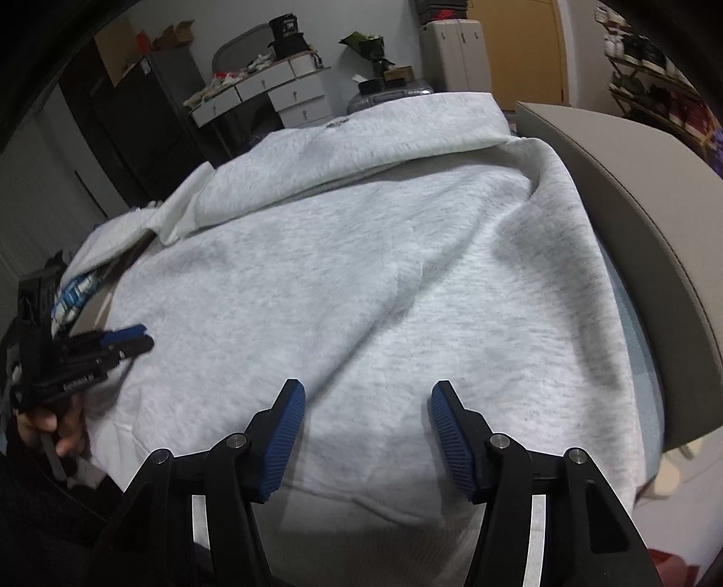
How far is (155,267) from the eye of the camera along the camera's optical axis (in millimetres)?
262

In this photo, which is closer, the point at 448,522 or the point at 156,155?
the point at 448,522

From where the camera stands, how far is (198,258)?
23.9 cm

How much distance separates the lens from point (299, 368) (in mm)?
136

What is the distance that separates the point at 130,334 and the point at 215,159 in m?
1.933

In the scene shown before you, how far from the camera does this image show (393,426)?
119 mm

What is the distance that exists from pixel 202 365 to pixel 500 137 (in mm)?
310

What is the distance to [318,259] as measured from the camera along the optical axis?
0.181 m

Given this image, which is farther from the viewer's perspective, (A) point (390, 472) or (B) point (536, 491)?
(A) point (390, 472)

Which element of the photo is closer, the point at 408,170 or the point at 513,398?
the point at 513,398

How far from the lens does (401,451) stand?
11.1 centimetres

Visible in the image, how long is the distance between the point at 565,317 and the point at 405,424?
0.328 feet

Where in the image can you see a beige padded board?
(655, 226)

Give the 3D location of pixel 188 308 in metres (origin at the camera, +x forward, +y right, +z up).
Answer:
(0.207, -0.158, 0.003)

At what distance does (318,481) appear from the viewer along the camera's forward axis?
0.111 m

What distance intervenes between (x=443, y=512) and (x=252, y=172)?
358 millimetres

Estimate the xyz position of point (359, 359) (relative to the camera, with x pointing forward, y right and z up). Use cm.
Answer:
(14.4, -0.5, -2.5)

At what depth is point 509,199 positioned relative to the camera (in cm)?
17.0
